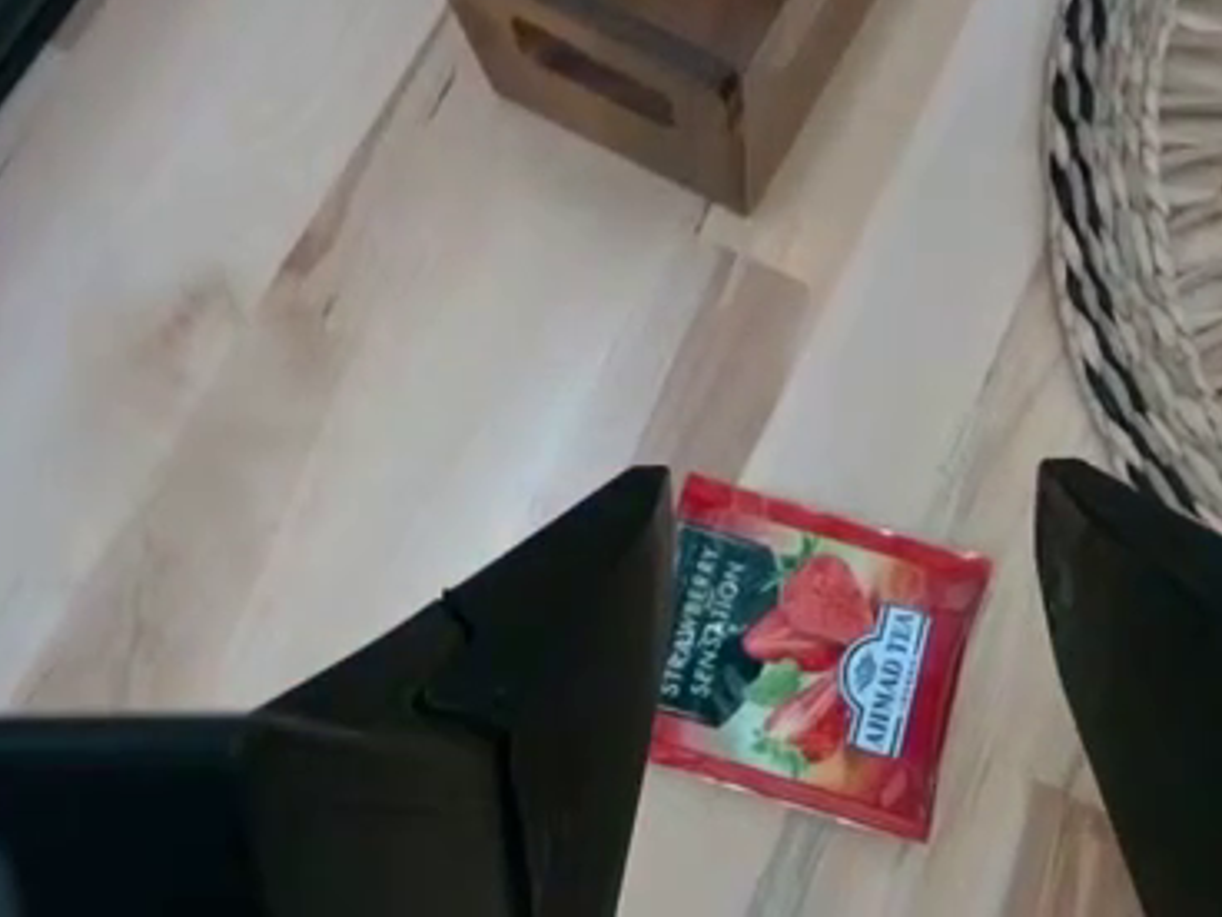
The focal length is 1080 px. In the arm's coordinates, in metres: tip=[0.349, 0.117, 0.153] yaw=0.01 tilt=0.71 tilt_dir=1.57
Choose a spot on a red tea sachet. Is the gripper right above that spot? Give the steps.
Red tea sachet: pixel (821, 696)
Going straight down, the gripper lands at: (806, 643)
Gap right in the picture: about 0.004 m
Gap up in the picture: about -0.012 m
Picture right, in the arm's axes = (cos(yaw), sin(yaw)) = (cos(0.01), sin(0.01)) = (1.000, 0.010)
Picture up, in the arm's axes = (-sin(yaw), cos(yaw)) = (-0.010, 1.000)
Move = gap right * picture right + gap up * picture up = 0.004 * (1.000, 0.010) + (-0.012) * (-0.010, 1.000) = (0.004, -0.012) m
New position = tip + move = (0.349, 0.117) + (0.004, -0.012) = (0.353, 0.105) m
Distance to move = sqrt(0.004^2 + (-0.012)^2) = 0.013 m
Lined up (within 0.02 m)? 0.013 < 0.02, so yes
